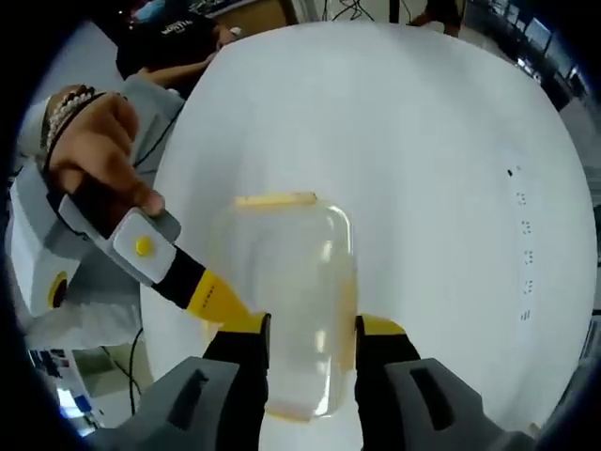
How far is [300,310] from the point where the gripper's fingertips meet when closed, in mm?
73

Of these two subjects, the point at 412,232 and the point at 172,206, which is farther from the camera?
the point at 172,206

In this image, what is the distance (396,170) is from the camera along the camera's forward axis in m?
0.201

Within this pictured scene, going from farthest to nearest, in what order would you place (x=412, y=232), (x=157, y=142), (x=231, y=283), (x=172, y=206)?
1. (x=157, y=142)
2. (x=172, y=206)
3. (x=231, y=283)
4. (x=412, y=232)

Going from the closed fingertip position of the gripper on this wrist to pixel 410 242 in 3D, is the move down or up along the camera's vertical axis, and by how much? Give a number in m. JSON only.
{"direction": "up", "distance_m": 0.041}

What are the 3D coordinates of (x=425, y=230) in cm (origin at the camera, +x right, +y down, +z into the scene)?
(12.3, 0.2, 18.3)

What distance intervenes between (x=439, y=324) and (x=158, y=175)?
0.473 metres

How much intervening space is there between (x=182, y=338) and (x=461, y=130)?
1.622 feet

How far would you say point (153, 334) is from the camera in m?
0.218

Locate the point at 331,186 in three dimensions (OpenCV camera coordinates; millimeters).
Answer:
(25, -46, 211)

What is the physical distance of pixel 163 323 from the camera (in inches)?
8.56

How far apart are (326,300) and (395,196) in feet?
0.425

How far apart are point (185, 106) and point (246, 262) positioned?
1.229ft

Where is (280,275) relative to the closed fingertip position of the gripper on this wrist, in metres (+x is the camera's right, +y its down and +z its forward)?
(-0.041, -0.006, 0.075)

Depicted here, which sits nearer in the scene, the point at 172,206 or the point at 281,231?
the point at 281,231

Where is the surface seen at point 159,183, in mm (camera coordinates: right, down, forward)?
(-262, -79, 270)

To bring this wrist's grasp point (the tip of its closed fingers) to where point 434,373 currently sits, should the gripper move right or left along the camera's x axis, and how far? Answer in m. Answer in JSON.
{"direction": "right", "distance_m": 0.033}

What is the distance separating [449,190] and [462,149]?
0.073 m

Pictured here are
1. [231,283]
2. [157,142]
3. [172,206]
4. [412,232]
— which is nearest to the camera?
[412,232]

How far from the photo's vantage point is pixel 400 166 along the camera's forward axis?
7.92 inches

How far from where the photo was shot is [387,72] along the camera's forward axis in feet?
0.767

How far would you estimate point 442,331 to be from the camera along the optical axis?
158 mm

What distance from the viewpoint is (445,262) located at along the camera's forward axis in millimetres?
173

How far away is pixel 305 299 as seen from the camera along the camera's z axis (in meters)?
0.193

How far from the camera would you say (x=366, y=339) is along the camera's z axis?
84mm

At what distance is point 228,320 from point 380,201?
177mm

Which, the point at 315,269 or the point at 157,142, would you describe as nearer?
the point at 315,269
